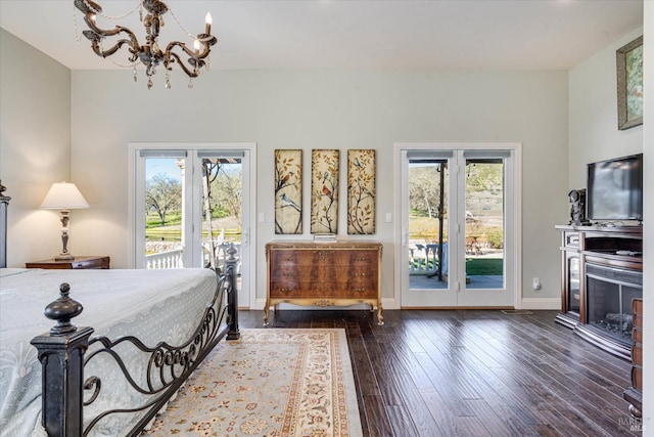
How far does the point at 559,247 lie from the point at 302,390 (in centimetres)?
388

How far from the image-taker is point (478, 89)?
14.1 feet

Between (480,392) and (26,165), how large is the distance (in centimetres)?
497

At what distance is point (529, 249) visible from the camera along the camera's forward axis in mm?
4289

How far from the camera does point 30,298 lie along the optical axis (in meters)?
1.81

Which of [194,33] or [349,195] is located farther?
[349,195]

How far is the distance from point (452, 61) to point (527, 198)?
2008 millimetres

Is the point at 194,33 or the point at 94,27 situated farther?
the point at 194,33

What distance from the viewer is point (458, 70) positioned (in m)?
4.27

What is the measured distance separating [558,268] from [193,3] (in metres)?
5.15

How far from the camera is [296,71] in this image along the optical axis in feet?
14.0

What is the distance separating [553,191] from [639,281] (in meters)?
1.74

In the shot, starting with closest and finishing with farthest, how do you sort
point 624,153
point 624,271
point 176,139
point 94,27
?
point 94,27 → point 624,271 → point 624,153 → point 176,139

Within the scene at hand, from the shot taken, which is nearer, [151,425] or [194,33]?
[151,425]

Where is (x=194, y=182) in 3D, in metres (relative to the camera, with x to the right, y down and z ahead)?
(-1.75, -0.47, 4.30)

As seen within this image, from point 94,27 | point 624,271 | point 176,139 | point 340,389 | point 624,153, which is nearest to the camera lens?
point 94,27

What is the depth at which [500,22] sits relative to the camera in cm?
322

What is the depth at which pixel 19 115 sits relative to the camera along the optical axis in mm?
3551

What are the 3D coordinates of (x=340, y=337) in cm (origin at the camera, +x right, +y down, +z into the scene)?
(14, 120, 331)

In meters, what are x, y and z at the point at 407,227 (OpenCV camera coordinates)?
(1.06, 0.12, 4.31)

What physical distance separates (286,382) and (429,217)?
2.83 metres

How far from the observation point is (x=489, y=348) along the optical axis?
303 centimetres

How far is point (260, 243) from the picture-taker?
14.0 ft
